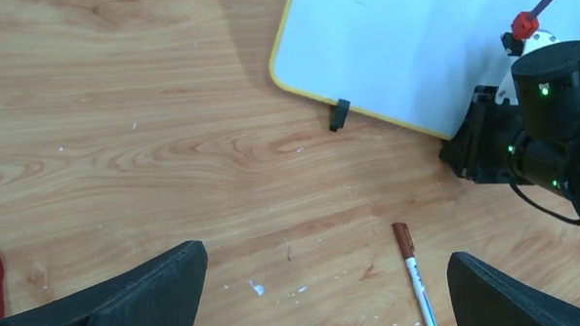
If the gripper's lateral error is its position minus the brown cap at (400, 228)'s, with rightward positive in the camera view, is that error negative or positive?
negative
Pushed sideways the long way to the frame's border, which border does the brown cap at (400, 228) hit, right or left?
left
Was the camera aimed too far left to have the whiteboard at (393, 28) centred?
yes
